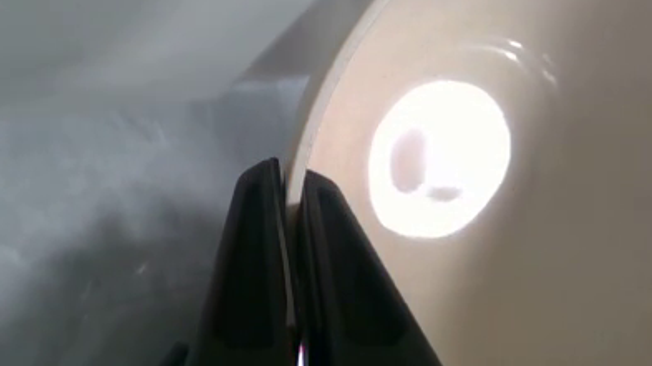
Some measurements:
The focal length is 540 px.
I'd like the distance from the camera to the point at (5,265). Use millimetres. 588 mm
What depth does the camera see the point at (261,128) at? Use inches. 29.6 in
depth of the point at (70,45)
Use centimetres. 38.3 cm
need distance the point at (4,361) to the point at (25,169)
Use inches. 9.0 in
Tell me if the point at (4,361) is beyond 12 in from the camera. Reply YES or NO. YES
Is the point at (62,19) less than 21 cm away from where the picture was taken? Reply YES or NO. NO
